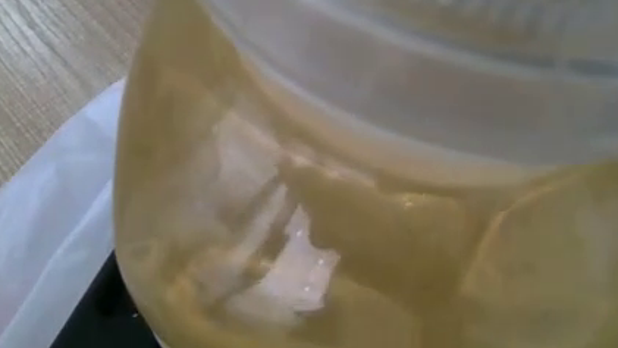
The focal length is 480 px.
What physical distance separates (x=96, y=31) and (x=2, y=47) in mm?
35

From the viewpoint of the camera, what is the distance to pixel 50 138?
0.164m

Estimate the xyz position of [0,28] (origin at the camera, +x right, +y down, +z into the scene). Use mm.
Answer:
(-118, -56, 177)

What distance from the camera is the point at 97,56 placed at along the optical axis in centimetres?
18.0

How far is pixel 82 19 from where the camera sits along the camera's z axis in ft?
0.607

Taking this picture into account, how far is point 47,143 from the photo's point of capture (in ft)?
0.535

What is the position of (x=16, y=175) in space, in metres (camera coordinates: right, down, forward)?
(-0.099, 0.000, 0.156)

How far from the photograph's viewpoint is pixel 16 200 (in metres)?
0.149

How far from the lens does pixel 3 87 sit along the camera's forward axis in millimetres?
169

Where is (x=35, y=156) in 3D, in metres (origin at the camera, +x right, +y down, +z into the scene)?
(-0.095, -0.006, 0.160)

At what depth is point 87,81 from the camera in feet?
0.575

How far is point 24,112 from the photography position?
6.55 inches

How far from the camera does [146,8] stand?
0.192 m
